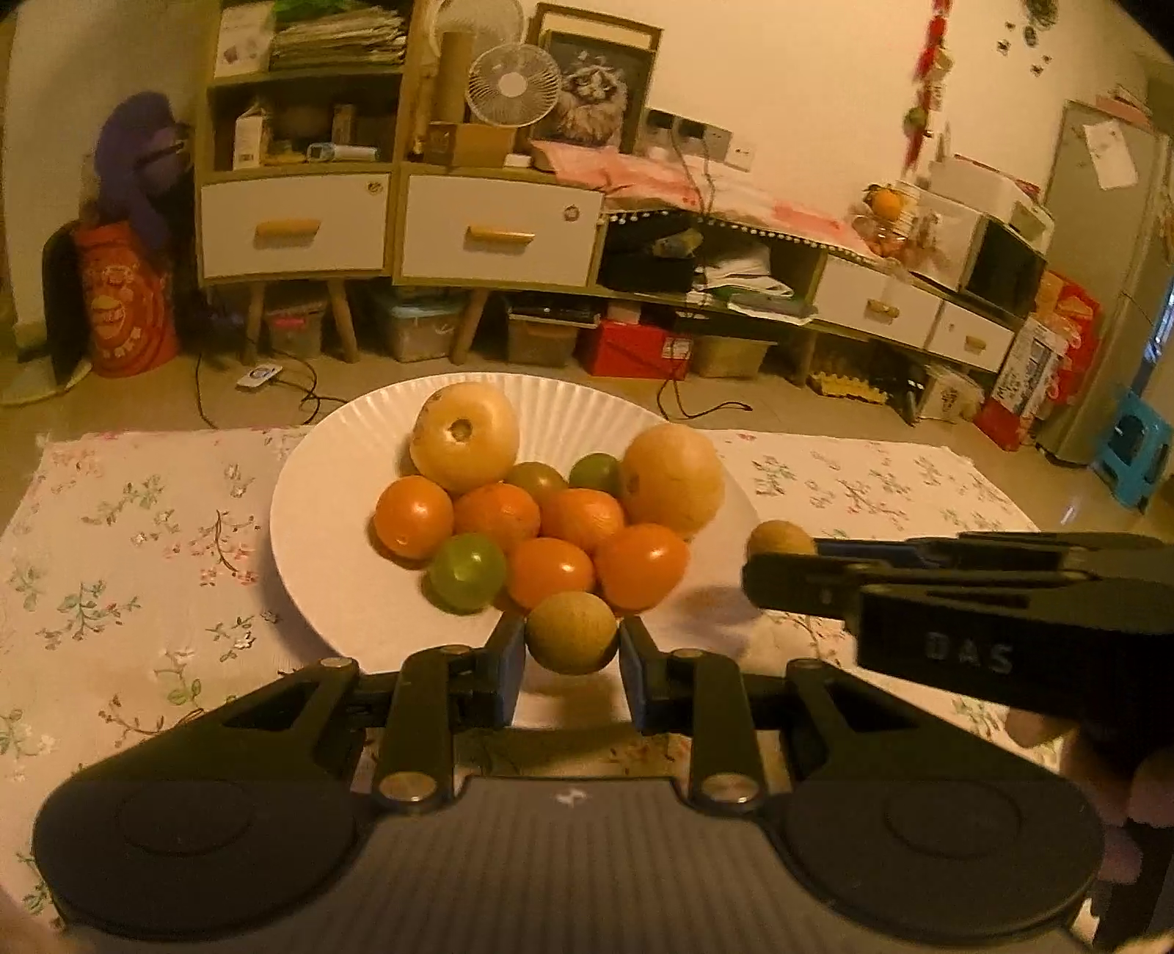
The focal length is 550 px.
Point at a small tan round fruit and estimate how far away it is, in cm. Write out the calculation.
Location: (571, 633)
Endpoints: (571, 591), (571, 675)
Apparent span = 675 - 591 = 84 px
Physical span ≈ 2.3 cm
Distance from the camera = focal length * physical span / apparent span = 550 * 2.3 / 84 = 15.1 cm
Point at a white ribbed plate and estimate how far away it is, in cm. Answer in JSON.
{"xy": [331, 514], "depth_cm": 20.8}
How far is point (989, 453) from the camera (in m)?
1.37
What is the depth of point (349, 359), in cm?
103.2
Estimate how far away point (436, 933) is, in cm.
3.7
